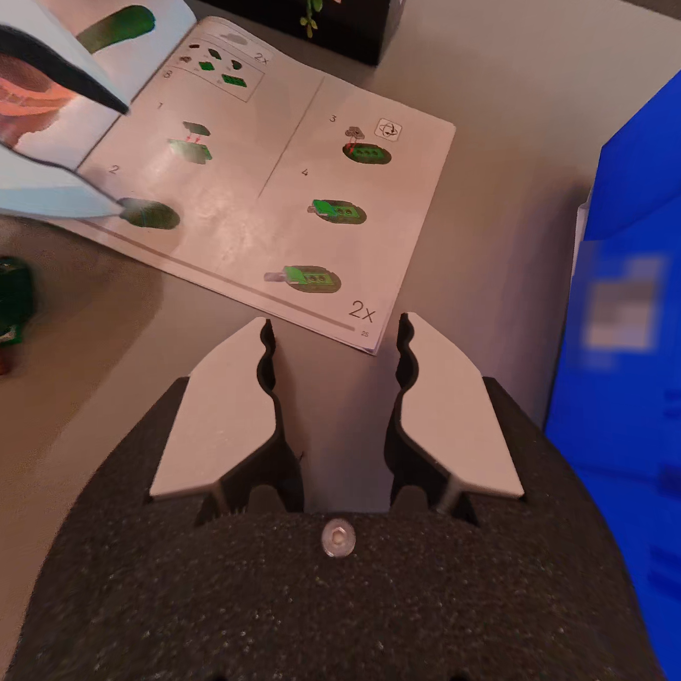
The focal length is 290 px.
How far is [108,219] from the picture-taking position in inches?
6.07

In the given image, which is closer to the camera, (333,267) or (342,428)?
(342,428)

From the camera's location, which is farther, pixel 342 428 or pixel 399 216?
pixel 399 216

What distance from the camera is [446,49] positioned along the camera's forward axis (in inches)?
8.65

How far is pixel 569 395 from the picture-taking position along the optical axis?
0.432 ft

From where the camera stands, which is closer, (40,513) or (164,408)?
(164,408)

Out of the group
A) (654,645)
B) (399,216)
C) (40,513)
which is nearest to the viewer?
(654,645)

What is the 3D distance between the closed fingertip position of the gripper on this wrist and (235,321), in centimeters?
5.5

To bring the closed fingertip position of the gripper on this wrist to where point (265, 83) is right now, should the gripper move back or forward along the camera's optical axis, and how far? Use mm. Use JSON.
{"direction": "forward", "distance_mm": 47}

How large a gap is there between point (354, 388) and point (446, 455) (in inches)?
3.25

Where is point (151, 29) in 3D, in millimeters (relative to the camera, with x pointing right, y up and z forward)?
(-119, 197, 181)

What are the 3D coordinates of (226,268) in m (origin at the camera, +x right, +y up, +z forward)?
(-0.063, 0.040, 0.157)

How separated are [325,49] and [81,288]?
22.9 centimetres

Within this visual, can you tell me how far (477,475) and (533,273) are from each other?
16.0 centimetres

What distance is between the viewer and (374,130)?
192mm

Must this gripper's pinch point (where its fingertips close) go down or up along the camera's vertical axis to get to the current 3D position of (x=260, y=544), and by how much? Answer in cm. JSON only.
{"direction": "down", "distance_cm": 4.5}

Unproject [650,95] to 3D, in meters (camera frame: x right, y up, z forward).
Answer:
(0.248, 0.196, 0.228)

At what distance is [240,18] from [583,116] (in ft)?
0.865

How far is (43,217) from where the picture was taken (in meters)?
0.112

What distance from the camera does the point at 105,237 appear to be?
0.152 m

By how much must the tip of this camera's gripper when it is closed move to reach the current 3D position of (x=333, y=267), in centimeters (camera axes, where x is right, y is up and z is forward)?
(-0.2, 3.1, 2.1)

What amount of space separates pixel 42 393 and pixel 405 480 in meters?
0.167

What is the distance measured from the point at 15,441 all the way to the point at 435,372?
18.2cm

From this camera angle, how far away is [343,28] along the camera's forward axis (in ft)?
0.632

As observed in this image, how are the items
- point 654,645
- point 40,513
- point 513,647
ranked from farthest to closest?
point 40,513 > point 654,645 > point 513,647

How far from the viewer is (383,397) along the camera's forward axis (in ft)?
0.486

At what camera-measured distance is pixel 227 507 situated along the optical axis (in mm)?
64
